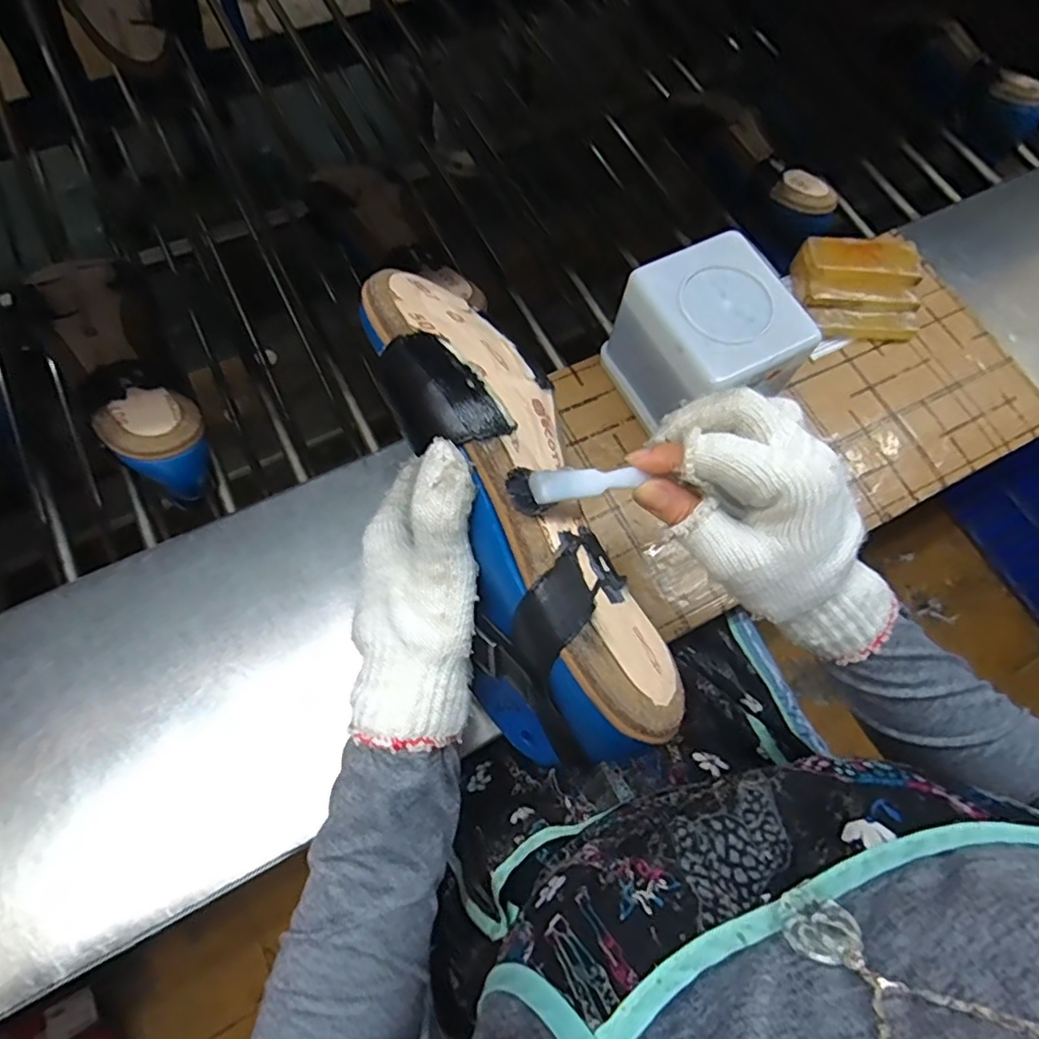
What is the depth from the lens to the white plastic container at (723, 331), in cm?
44.8
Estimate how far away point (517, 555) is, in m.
0.244
